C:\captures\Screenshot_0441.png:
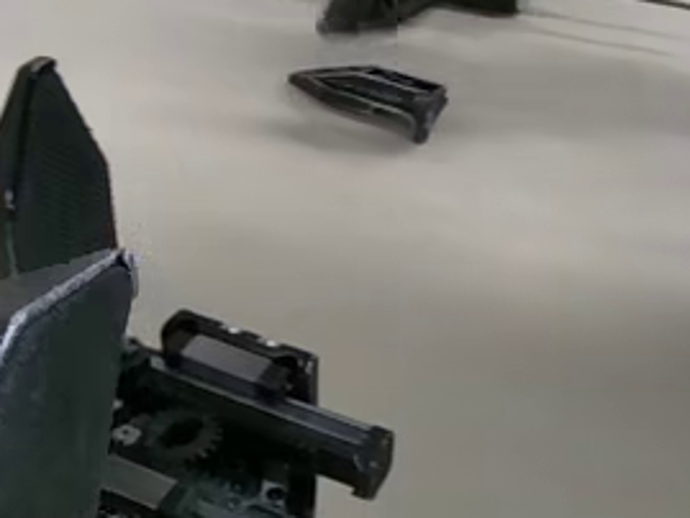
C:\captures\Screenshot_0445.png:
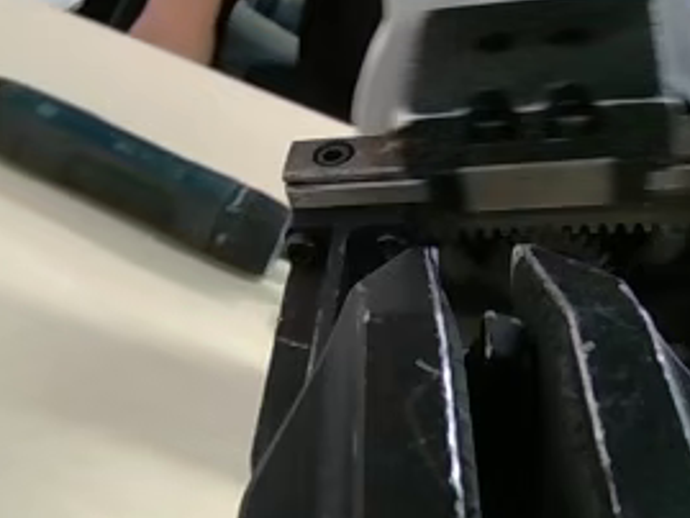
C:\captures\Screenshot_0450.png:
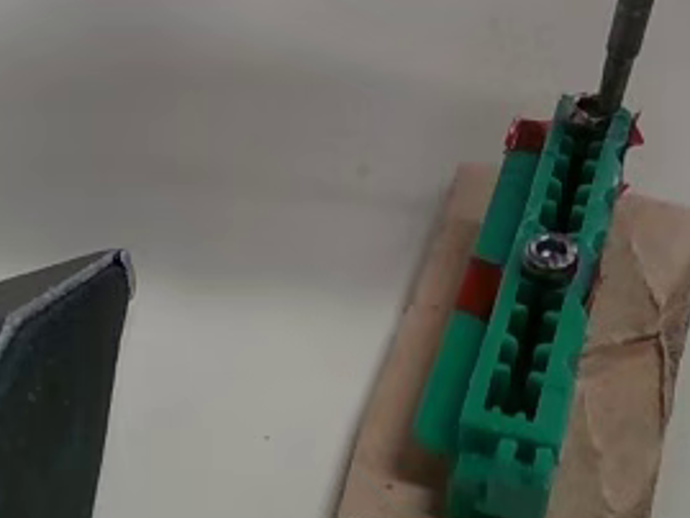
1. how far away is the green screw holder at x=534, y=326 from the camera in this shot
~9.7 cm.
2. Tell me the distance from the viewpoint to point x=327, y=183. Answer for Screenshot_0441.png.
~39.4 cm.
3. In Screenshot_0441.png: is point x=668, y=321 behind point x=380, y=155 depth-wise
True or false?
False.
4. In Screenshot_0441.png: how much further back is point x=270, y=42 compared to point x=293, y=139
~6.6 cm.
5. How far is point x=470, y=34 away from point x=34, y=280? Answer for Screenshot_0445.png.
~32.3 cm.
